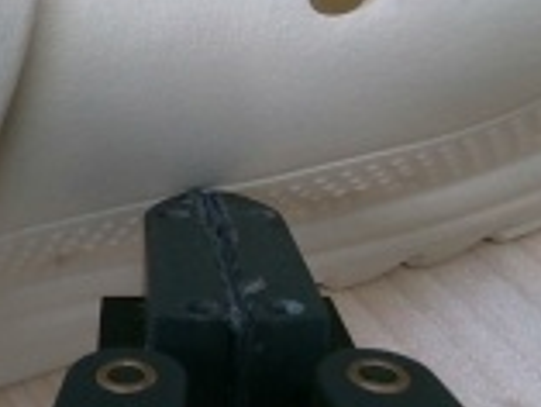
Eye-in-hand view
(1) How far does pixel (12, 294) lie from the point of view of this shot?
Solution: about 4.1in
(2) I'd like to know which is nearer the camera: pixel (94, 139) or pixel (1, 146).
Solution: pixel (1, 146)
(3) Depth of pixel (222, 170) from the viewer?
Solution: about 3.7in
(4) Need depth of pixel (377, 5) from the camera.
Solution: about 3.5in
